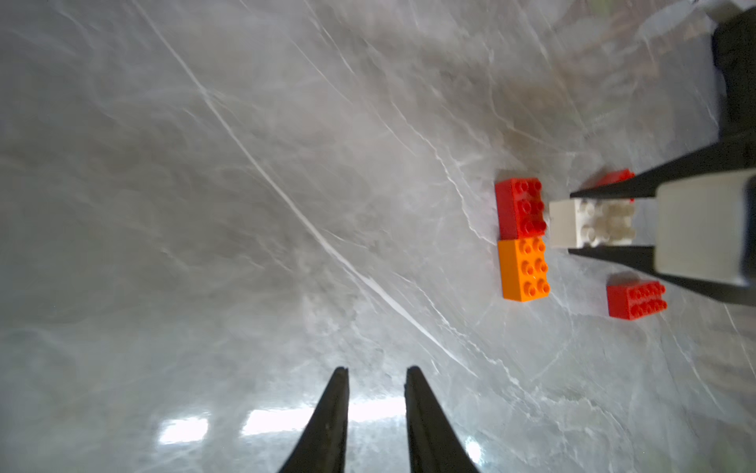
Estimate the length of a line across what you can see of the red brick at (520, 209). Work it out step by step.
True span ≈ 4.6 cm
Opposite edges: (517, 178), (523, 237)
Apparent span = √((523 - 517)² + (237 - 178)²) = 59 px
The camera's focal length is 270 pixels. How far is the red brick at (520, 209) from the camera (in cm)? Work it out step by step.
Distance from the camera = focal length · true span / apparent span = 270 · 4.6 / 59 = 21.1 cm
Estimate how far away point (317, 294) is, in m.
0.174
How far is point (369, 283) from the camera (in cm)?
18.8
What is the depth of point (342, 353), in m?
0.177
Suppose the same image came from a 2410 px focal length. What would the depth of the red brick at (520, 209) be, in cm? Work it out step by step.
Distance from the camera = focal length · true span / apparent span = 2410 · 4.6 / 59 = 187.9 cm
